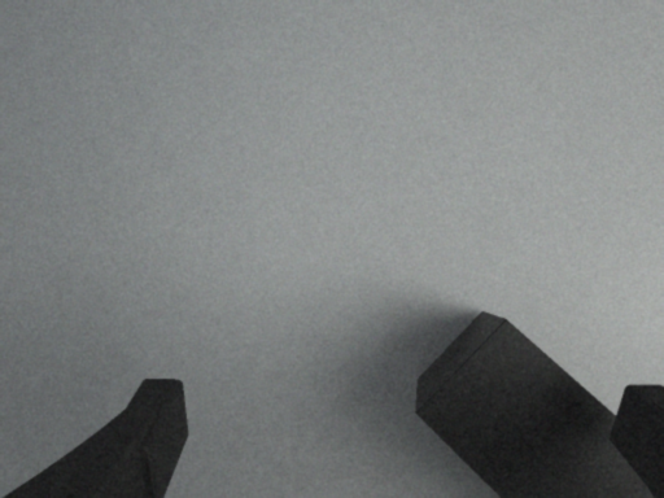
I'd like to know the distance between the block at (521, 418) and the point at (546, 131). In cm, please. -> 12.0
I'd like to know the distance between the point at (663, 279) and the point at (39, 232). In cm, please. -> 29.3
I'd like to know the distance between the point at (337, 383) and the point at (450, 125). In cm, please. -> 12.5
